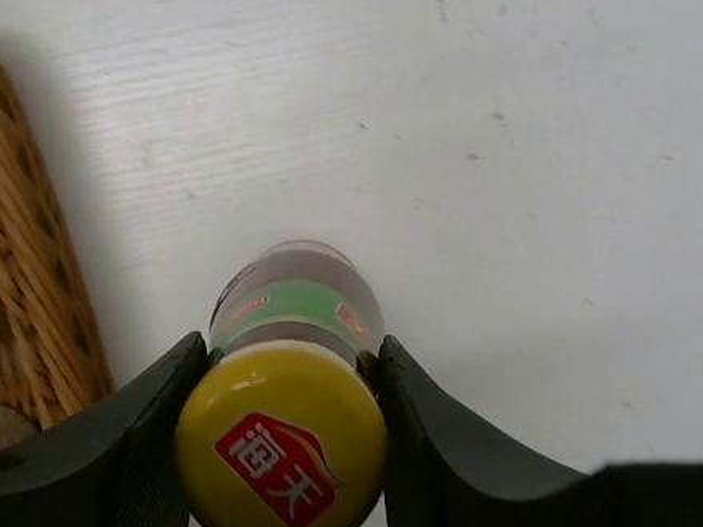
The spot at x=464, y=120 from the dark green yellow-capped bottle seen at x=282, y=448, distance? 8.7 inches
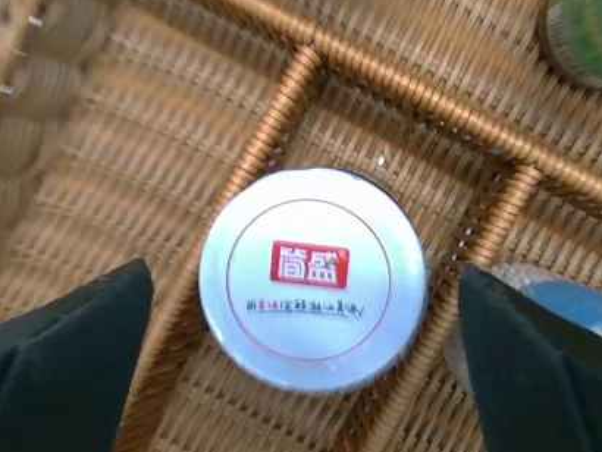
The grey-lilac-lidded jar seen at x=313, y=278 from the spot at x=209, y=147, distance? 4.6 inches
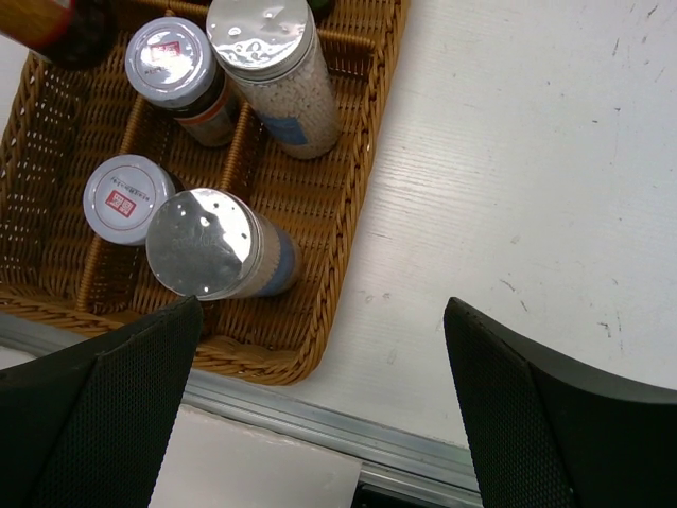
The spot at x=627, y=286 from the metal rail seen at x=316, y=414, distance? 11.1 inches
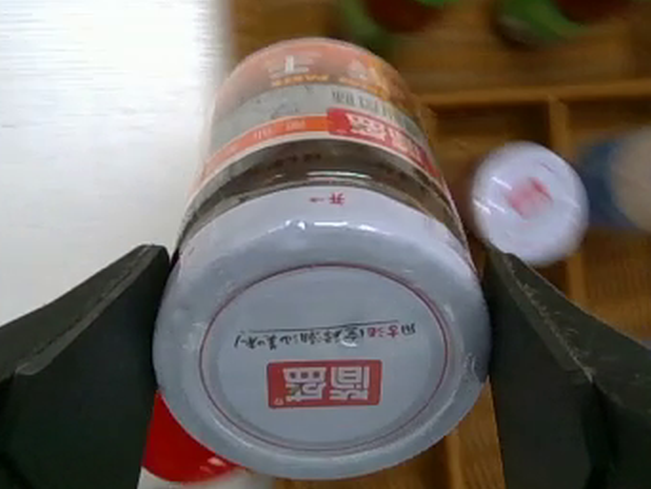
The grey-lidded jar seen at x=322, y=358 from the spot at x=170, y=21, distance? 14.4 inches
